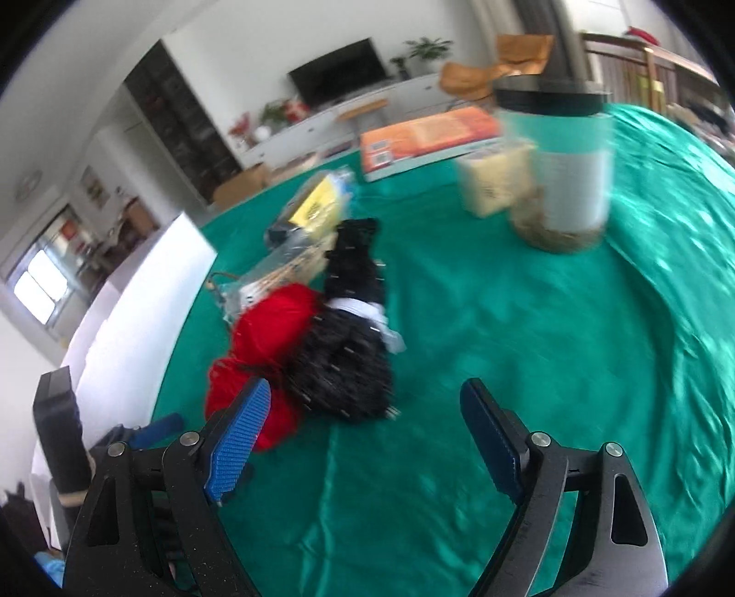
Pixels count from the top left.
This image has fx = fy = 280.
- Hey, which is nearer the camera, the surface at column 183, row 94 or the black skein at column 345, row 358?
- The black skein at column 345, row 358
- Give the depth of the surface at column 357, row 63 relative to the camera. (in mm)
- Around 1965 mm
- Estimate, in the real 3D scene, the distance from the red skein at column 257, row 349 to the black lid at column 553, row 101. (in mm)
- Around 220 mm
- Depth ordering question: the yellow box at column 496, row 184 in front of the red skein at column 257, row 349 relative to the camera?
- No
- So how far away from us is the orange book at column 427, row 138 in this picture in mm?
- Around 340 mm
- i need the depth for the black lid at column 553, row 101
(in mm)
- Around 96 mm
